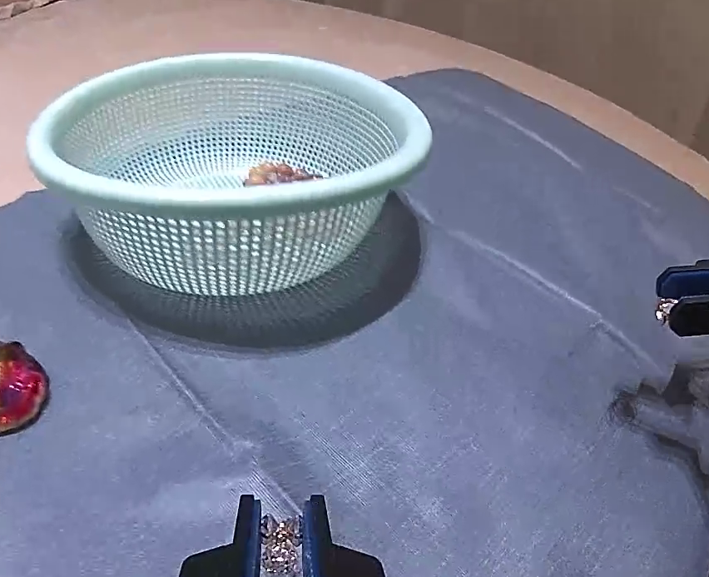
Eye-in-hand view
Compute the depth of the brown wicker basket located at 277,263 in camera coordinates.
Not in frame.

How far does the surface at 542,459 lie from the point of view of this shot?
224 mm.

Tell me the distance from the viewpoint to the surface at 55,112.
245 mm.

